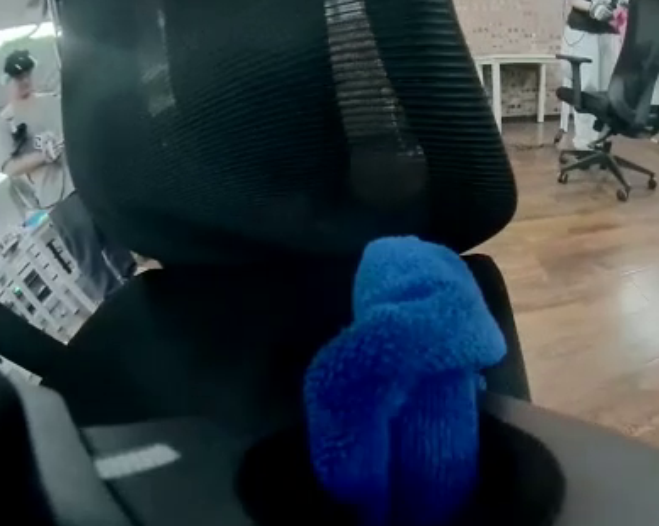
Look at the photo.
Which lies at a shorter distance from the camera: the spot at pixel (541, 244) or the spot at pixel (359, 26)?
spot at pixel (359, 26)
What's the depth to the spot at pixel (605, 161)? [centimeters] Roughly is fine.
84
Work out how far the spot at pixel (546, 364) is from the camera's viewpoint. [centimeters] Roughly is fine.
48
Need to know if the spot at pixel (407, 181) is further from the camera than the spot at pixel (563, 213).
No.
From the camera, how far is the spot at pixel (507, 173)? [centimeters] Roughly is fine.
12
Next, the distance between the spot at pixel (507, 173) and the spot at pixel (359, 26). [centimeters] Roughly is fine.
11
